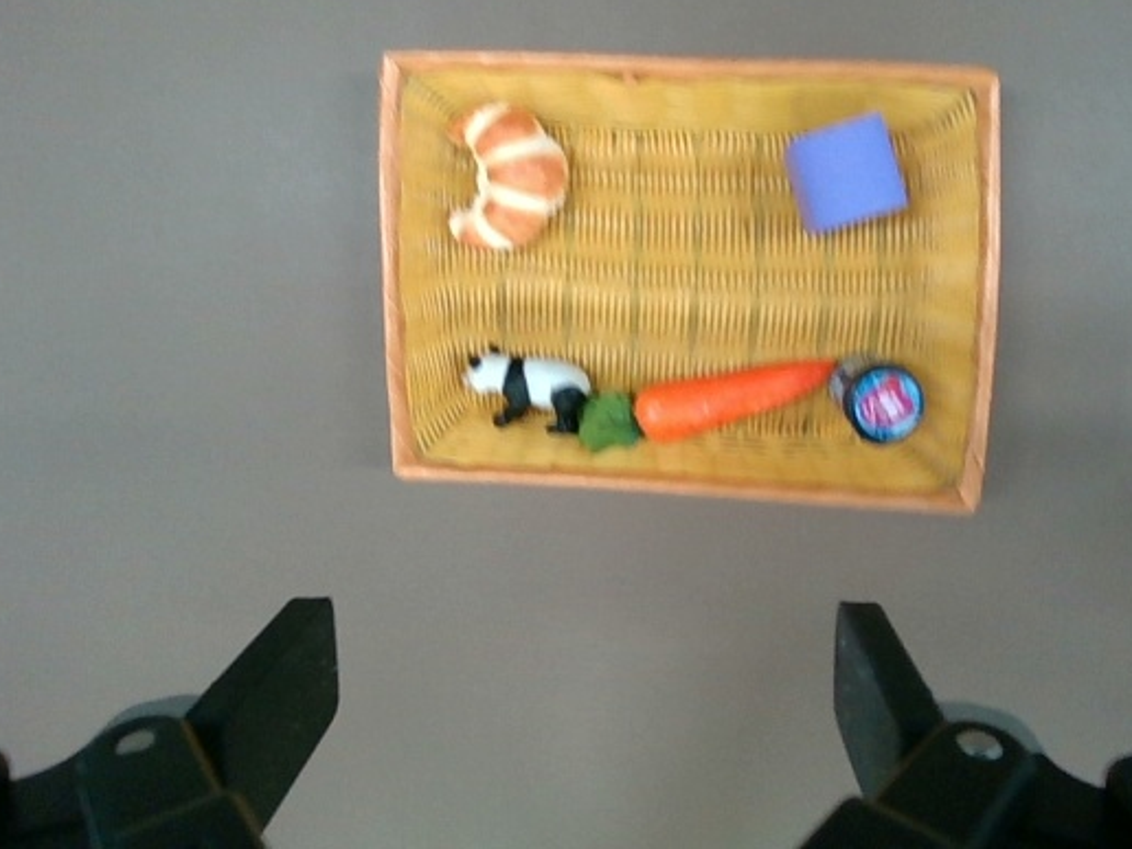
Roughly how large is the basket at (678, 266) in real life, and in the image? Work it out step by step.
Physical size ≈ 39.5 cm
Edge pixels: (383, 265), (996, 290)
Size in the image = sqrt((996 - 383)^2 + (290 - 265)^2) = 614 px
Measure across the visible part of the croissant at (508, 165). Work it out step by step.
Physical size ≈ 9.4 cm
Edge pixels: (508, 106), (508, 248)
Size in the image = 248 - 106 = 142 px
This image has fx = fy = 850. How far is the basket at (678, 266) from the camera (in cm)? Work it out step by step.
Distance from the camera = focal length * physical size / size in the image = 850 * 39.5 / 614 = 54.7 cm
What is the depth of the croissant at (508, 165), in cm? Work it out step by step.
Distance from the camera = focal length * physical size / size in the image = 850 * 9.4 / 142 = 56.3 cm
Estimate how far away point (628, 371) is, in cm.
61.3
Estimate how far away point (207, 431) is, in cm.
64.4
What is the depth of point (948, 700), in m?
0.624
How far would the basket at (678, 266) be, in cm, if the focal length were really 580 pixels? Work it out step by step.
Distance from the camera = focal length * physical size / size in the image = 580 * 39.5 / 614 = 37.3 cm
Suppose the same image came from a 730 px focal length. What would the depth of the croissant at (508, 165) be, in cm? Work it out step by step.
Distance from the camera = focal length * physical size / size in the image = 730 * 9.4 / 142 = 48.3 cm
